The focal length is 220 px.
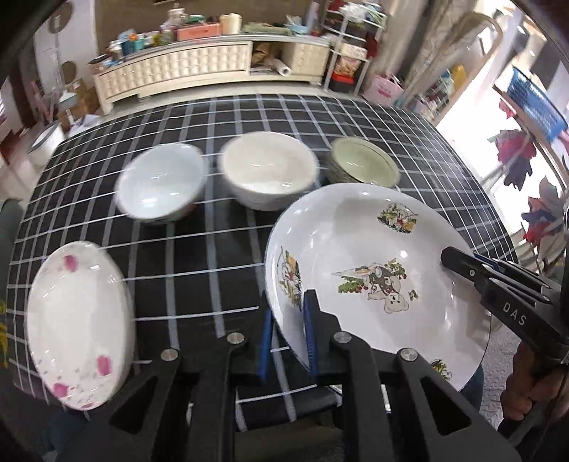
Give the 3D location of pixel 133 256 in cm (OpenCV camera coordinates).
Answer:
(-18.3, 2.2, 21.3)

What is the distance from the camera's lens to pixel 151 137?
0.314m

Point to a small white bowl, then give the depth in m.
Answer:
(160, 185), 0.238 m

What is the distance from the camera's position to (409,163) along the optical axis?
387mm

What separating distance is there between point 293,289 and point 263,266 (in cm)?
11.5

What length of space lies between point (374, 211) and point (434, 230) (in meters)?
0.062

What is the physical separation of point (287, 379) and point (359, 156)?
0.312 meters

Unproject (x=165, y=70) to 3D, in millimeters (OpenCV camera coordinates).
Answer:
(-821, -1131, 959)

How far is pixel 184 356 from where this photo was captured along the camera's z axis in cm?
6.7

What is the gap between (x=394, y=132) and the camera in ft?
1.458

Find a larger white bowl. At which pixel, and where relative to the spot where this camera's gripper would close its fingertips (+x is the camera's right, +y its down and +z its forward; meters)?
(267, 171), offset (-0.027, -0.125, 0.151)

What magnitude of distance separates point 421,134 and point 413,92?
1.571 m

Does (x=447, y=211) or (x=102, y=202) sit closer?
(x=102, y=202)

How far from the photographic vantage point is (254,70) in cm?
124.8

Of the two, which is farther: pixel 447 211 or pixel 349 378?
pixel 447 211

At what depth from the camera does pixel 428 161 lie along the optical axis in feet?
1.359

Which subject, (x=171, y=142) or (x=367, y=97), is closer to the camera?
(x=171, y=142)

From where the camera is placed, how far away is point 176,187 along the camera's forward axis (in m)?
0.244

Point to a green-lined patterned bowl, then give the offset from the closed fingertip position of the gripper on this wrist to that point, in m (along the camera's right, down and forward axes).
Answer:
(363, 164), offset (0.118, -0.150, 0.181)

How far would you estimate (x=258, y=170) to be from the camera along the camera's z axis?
277mm
